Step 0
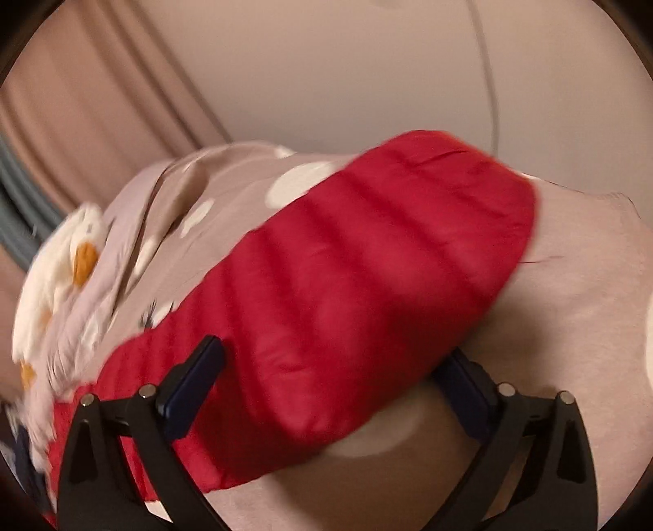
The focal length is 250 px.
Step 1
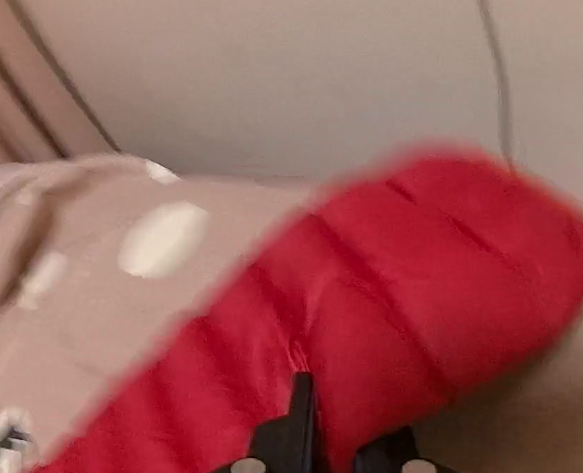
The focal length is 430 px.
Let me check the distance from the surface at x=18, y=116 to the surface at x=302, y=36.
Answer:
36.8 in
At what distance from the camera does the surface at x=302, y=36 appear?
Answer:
22.3 in
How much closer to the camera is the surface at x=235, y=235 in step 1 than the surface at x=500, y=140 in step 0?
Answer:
5.0 in
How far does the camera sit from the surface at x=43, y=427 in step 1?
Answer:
7.1 in
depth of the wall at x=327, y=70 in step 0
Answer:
18.2 in
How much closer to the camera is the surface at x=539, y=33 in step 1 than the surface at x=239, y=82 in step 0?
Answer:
10.8 in
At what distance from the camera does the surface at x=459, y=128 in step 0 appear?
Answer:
15.7 in
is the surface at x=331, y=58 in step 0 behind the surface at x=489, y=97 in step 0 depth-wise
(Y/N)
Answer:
Y
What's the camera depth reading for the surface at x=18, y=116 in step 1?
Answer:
40.7 in
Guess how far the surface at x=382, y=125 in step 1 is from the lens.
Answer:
24.2 in
